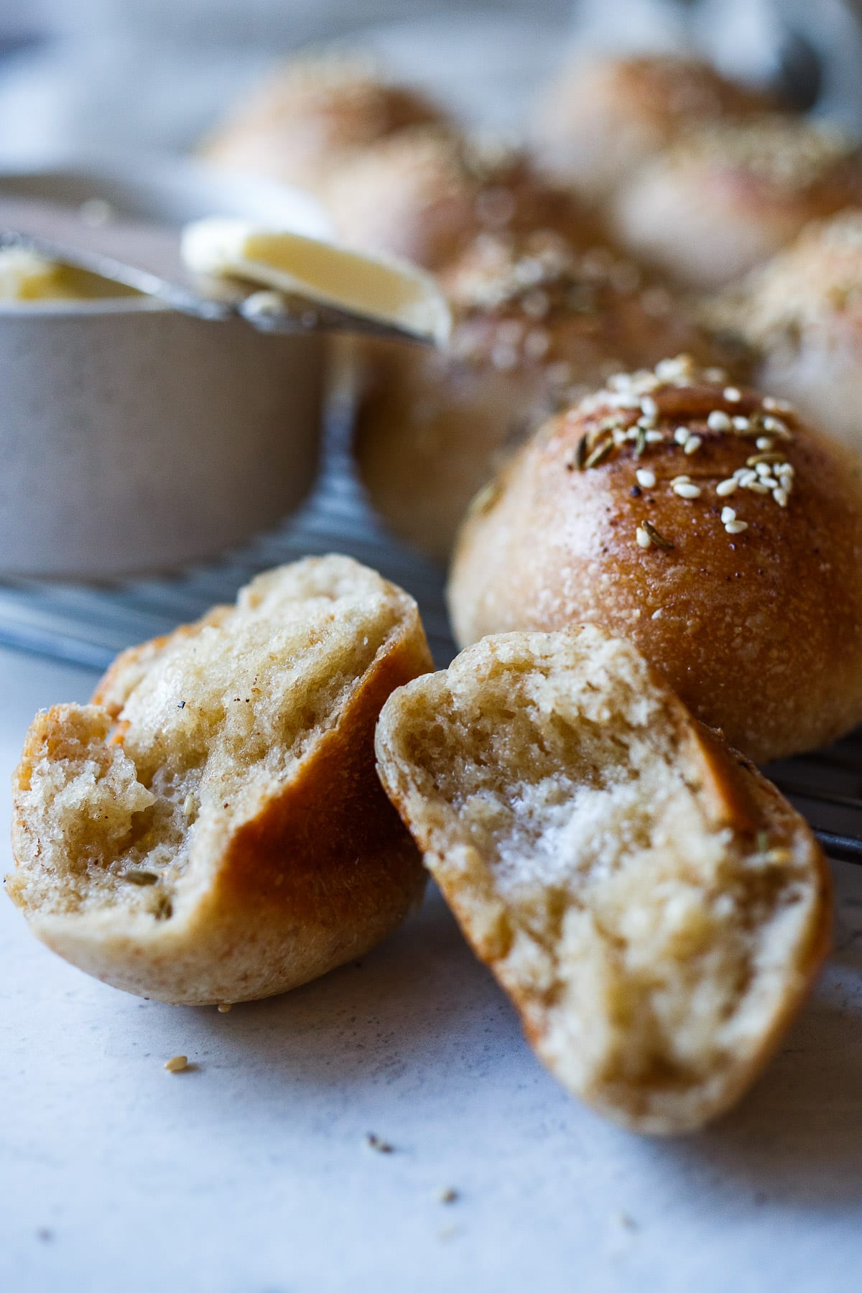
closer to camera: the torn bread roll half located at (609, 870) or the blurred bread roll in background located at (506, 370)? the torn bread roll half
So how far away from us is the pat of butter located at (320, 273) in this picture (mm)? 301 mm
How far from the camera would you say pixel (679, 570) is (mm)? 263 mm
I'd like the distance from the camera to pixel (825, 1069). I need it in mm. 244 mm
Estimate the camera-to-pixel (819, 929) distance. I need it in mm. 222 mm
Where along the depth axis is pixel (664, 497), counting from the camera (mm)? 269 mm
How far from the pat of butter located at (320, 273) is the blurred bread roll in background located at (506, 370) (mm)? 45 mm
